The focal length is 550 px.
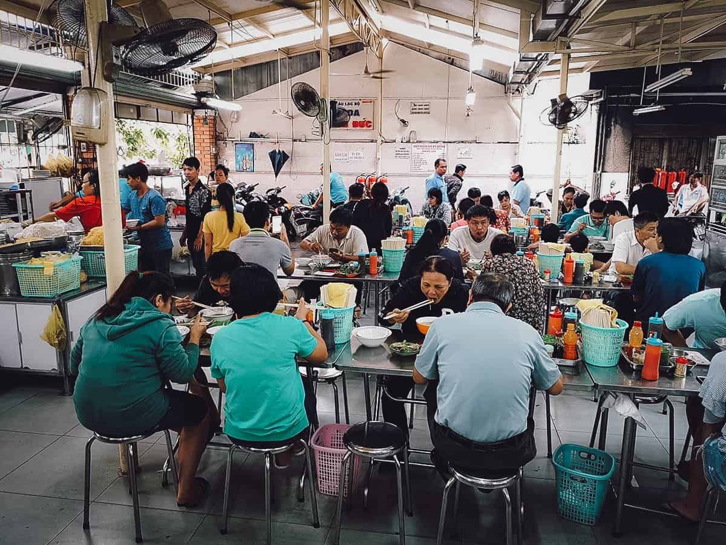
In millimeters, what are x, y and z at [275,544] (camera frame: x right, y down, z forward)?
(-424, 1320, 2689)

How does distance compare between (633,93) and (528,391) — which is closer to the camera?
(528,391)

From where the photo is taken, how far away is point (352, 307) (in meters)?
3.13

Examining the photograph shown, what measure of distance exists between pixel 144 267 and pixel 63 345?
1.94m

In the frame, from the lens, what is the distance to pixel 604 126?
11234 millimetres

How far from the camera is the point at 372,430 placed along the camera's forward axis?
273 centimetres

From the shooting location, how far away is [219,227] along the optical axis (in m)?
5.11

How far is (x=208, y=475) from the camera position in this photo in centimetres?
330

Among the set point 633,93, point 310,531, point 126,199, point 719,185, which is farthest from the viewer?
point 633,93

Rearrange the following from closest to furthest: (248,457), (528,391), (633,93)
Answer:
(528,391)
(248,457)
(633,93)

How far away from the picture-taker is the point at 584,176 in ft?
39.7

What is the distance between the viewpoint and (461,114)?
12523 millimetres

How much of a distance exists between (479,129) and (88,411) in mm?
11330

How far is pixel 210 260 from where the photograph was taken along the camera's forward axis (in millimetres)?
3482

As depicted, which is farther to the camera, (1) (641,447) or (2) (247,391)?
(1) (641,447)

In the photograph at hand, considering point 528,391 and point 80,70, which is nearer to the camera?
point 528,391

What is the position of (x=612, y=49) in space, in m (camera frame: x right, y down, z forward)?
(3.42, -3.06, 7.60)

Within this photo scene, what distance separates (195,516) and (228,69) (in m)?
12.1

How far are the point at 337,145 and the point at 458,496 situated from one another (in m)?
11.3

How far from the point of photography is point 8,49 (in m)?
5.40

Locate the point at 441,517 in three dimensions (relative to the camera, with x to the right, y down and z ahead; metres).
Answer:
(0.34, 1.06, 2.39)

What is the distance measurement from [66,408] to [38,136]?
28.0 ft

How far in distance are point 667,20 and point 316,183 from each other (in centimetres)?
830
